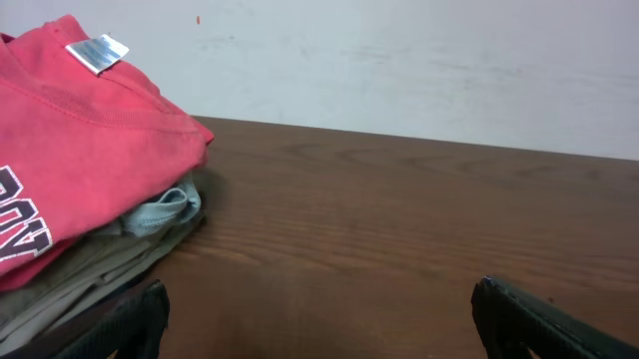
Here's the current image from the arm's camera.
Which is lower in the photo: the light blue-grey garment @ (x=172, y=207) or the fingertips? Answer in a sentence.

The fingertips are lower in the photo.

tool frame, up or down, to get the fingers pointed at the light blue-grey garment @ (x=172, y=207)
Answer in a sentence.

You'd move down.

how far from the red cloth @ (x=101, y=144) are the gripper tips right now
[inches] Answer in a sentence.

It measures 8.6 inches.

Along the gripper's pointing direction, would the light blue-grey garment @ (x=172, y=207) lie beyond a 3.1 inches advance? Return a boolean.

true

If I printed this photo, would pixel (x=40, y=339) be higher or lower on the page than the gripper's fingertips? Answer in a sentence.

Pixel (x=40, y=339) is lower in the photo.

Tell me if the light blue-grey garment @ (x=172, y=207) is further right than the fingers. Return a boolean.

false

